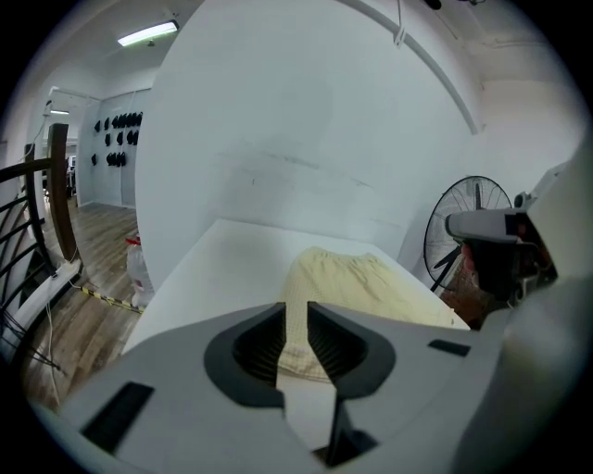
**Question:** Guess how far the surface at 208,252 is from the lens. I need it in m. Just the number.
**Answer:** 0.328

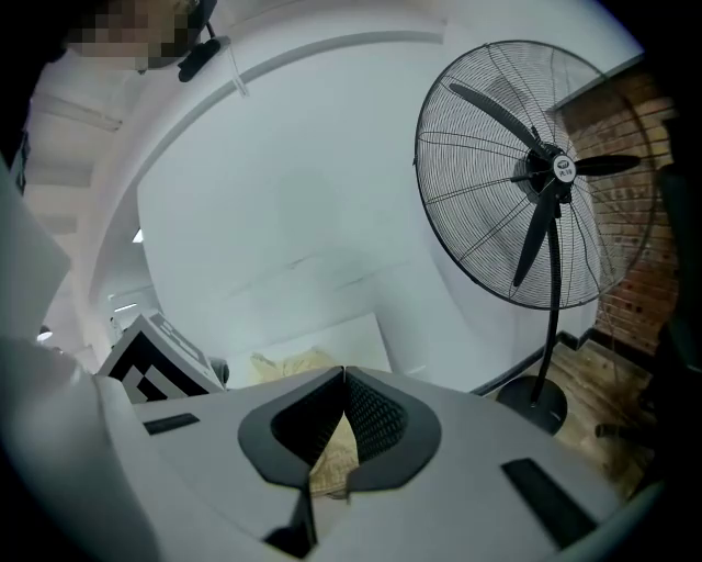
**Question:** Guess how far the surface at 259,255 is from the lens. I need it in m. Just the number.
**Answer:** 0.619

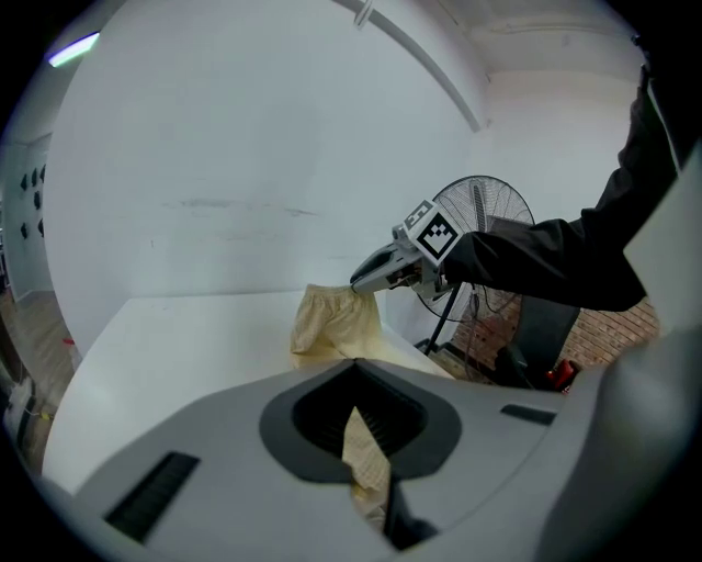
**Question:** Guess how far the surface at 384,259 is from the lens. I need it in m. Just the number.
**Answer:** 0.314

